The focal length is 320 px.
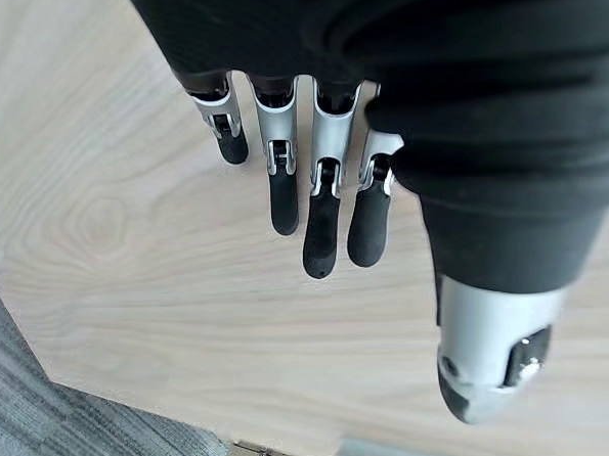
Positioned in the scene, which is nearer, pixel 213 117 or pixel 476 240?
pixel 476 240

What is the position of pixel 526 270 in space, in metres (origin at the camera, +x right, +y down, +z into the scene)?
(0.043, 0.008, 0.062)

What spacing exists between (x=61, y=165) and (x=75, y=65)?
0.286 ft

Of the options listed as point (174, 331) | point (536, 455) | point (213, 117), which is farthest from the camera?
point (174, 331)

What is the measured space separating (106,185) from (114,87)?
82 mm

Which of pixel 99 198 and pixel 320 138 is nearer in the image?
pixel 320 138

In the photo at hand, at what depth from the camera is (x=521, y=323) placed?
0.067 metres

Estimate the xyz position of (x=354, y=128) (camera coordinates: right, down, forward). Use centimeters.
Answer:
(2.4, -4.8, 15.9)

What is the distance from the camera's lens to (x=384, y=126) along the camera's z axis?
6.8 centimetres

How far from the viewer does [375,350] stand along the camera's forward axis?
0.207m

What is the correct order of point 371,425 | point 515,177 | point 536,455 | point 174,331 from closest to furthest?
point 515,177
point 536,455
point 371,425
point 174,331

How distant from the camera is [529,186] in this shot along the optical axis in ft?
0.174

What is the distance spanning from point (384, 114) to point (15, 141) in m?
0.350

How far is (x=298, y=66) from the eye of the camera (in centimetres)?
7.9

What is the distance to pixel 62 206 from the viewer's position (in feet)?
1.013

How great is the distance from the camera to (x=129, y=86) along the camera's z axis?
8.44 inches

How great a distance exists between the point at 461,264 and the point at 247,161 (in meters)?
0.155

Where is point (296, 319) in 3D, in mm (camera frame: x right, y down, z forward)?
(-6, 67, 232)

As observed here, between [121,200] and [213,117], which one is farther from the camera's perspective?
[121,200]

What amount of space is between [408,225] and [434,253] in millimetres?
99

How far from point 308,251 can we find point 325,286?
0.053 metres

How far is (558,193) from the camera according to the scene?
5.4 centimetres

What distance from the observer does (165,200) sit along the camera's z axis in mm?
245
